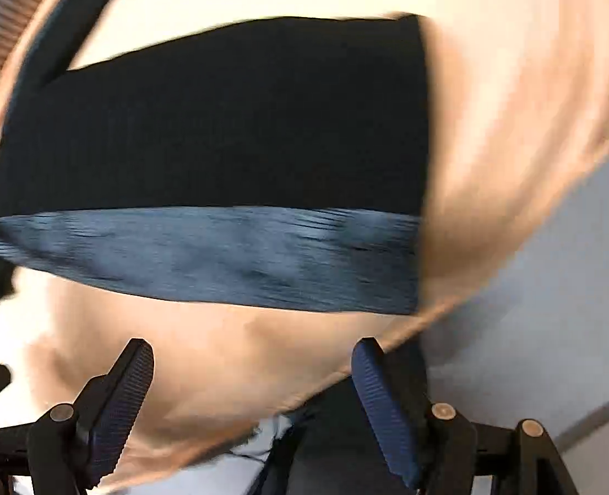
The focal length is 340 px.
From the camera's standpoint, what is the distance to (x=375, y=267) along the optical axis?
6.48 inches

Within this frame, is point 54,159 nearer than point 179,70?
No

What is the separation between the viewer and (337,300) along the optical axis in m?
0.173

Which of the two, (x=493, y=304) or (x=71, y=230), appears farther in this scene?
(x=493, y=304)

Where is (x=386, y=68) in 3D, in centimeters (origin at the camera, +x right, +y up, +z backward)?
(4.3, 8.7, -14.7)

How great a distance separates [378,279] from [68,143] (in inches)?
9.41

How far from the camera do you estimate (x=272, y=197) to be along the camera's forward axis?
6.29 inches

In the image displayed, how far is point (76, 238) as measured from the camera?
19.8 centimetres

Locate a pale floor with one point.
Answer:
(590, 266)

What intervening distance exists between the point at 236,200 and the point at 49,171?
0.601 ft

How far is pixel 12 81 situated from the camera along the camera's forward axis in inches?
11.15

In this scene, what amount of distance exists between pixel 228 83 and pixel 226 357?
6.24 inches

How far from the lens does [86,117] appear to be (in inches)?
7.82

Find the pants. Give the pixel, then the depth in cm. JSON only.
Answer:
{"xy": [204, 117], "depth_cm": 16.5}

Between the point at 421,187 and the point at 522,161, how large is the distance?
0.237ft

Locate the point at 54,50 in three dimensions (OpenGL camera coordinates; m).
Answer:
(-0.231, 0.197, -0.220)

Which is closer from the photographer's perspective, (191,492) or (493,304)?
(493,304)

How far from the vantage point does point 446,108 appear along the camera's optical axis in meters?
0.148

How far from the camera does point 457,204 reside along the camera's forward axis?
0.541ft
